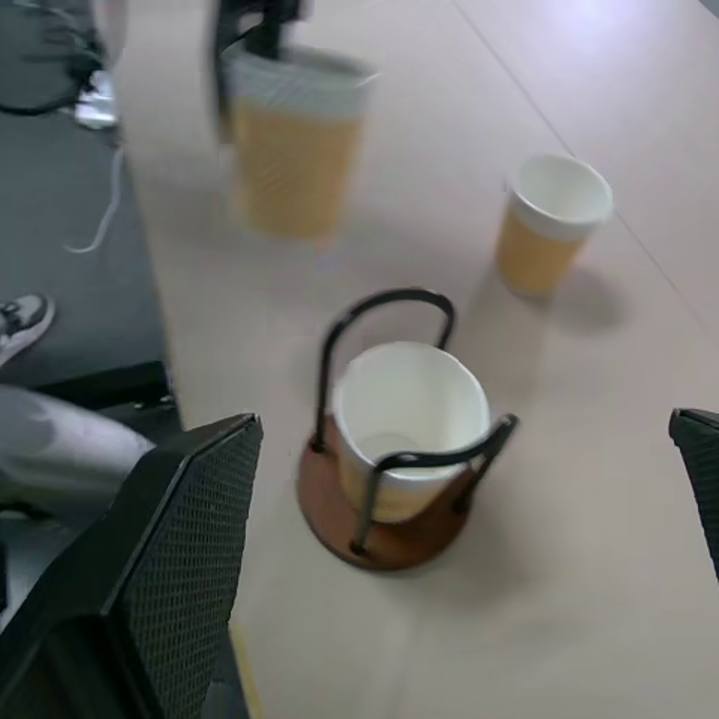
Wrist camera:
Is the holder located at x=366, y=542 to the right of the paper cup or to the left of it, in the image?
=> left
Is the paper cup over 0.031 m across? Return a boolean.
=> true
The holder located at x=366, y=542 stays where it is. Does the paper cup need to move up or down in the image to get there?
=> down
